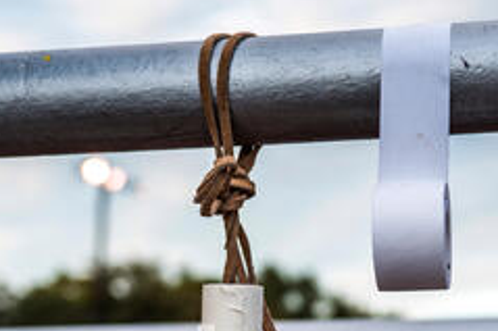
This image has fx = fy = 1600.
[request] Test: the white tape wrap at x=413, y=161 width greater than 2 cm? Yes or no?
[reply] yes
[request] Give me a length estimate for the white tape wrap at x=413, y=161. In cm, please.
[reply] 14.1
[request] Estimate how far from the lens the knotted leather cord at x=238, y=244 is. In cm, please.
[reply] 89.1
